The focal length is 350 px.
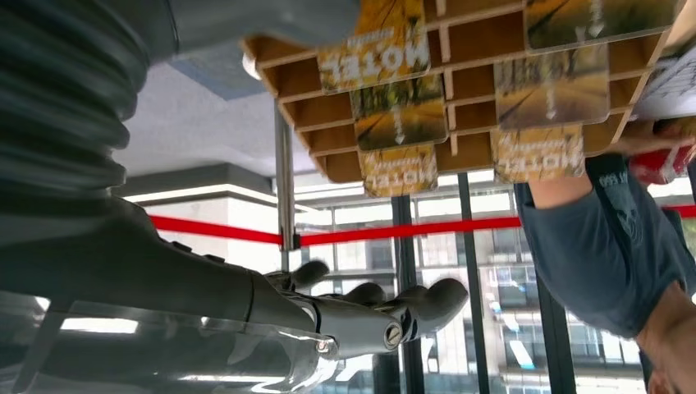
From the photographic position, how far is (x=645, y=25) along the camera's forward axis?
0.158 metres

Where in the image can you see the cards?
(400, 117)
